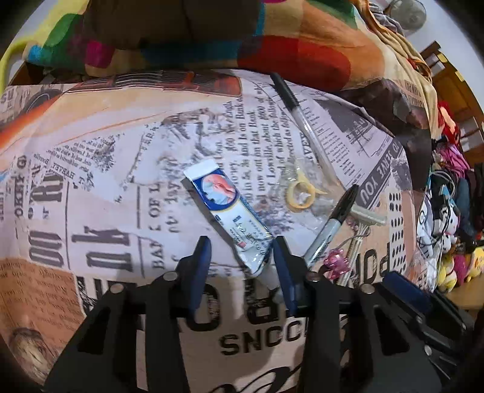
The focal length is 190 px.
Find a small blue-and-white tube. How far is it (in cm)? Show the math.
Location: (233, 218)
Endpoints: (196, 164), (265, 261)
Size in pixels = sqrt((265 - 196)**2 + (261 - 164)**2) = 119 px
True size ~ 8.5 cm
Distance from the camera = focal length * true size / size in pixels = 190 * 8.5 / 119 = 13.6 cm
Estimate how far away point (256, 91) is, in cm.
16.3
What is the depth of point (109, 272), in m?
0.104
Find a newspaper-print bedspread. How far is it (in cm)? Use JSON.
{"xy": [91, 187], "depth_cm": 11.3}
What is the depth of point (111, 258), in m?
0.107
